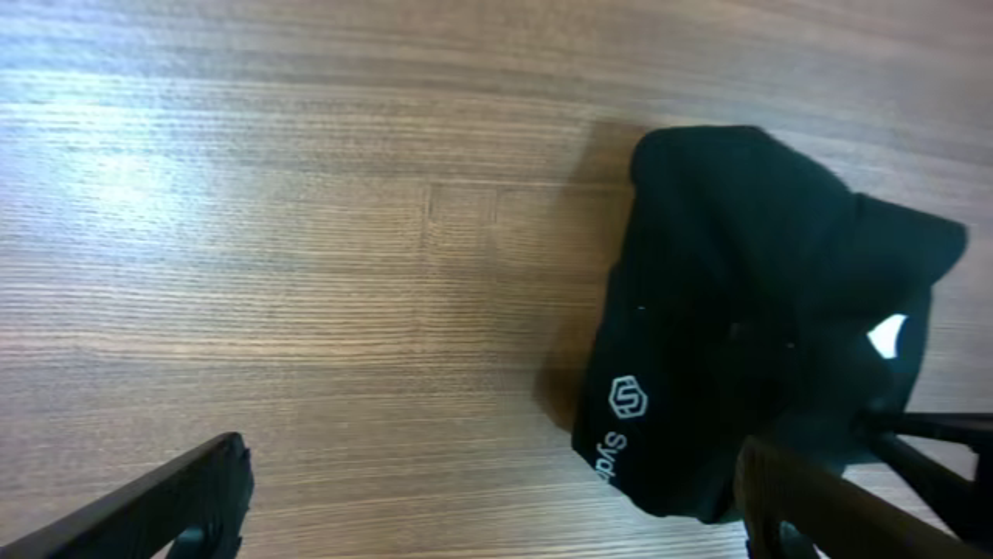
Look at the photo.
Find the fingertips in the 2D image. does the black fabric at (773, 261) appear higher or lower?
higher
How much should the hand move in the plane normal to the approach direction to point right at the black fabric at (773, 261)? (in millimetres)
140 mm to the right, 31 mm down
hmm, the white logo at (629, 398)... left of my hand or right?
right
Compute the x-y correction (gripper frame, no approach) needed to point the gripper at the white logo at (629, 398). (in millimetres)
72 mm to the right, 107 mm down
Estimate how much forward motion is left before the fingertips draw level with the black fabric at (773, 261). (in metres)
~0.16 m
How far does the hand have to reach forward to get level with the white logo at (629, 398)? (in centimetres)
~15 cm
